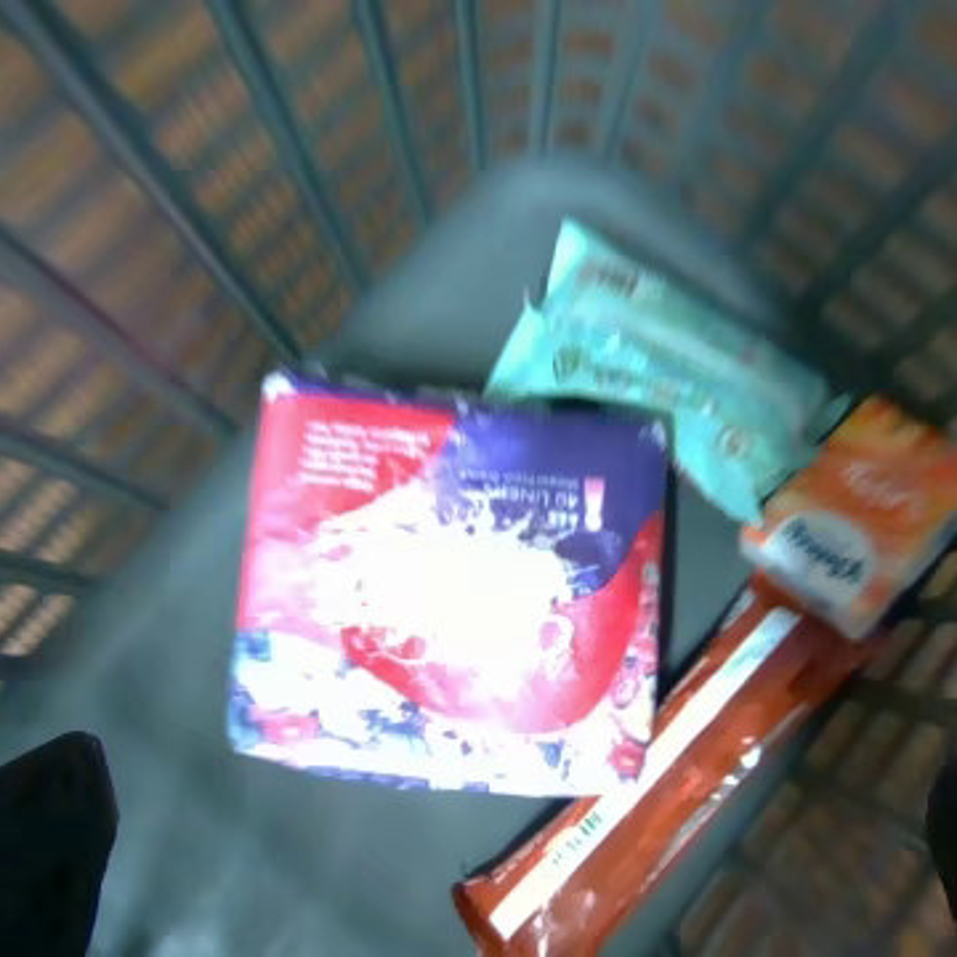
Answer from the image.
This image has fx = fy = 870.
[INFO] the grey basket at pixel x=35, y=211 along-axis offset from the fingertips (cm): 11.5
[INFO] finger-to-green packet gap (cm): 22.7
[INFO] L/R of the grey basket w.r.t. gripper: left
[INFO] vertical error from the tool axis to the grey basket, wrist view (cm; count down as positive): -4.4
